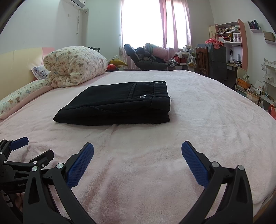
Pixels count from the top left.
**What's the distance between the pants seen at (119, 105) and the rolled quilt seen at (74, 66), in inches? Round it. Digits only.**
28

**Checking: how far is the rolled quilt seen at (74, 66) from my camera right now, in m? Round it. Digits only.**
0.67

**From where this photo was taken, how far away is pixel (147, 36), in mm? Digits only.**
2017

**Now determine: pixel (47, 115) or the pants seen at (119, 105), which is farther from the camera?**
pixel (47, 115)

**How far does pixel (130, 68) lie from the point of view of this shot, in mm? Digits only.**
2321

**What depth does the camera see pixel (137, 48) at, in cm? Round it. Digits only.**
153

